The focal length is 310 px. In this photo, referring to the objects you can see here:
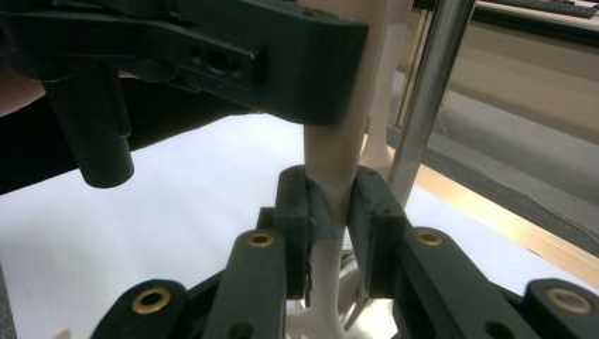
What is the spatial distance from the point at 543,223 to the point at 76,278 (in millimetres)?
1588

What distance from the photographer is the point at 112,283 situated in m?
0.34

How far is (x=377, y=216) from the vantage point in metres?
0.08

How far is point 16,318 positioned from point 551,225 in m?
1.66

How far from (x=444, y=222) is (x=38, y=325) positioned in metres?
0.49

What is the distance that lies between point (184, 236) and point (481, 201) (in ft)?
1.50

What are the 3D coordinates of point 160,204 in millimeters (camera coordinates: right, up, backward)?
(-200, -48, -443)

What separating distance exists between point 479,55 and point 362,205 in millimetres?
1629

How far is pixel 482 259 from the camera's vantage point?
391 millimetres

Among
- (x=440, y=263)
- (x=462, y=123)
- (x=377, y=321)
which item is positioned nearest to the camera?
(x=440, y=263)

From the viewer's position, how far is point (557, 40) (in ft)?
3.81

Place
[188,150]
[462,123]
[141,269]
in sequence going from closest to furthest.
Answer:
[141,269], [188,150], [462,123]

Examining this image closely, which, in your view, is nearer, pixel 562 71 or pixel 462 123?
pixel 562 71

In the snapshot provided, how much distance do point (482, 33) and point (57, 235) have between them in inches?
64.13

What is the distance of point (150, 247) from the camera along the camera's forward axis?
1.261 feet

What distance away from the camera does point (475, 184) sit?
1463mm

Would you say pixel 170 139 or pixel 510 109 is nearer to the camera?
pixel 170 139

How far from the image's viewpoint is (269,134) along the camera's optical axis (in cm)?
59.5

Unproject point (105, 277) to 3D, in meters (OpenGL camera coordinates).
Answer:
(-0.222, -0.123, -0.351)

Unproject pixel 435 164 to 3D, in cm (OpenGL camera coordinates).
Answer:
(70.9, 3.3, -157.6)

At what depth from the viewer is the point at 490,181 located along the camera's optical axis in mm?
1486

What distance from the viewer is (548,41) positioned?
3.889 ft
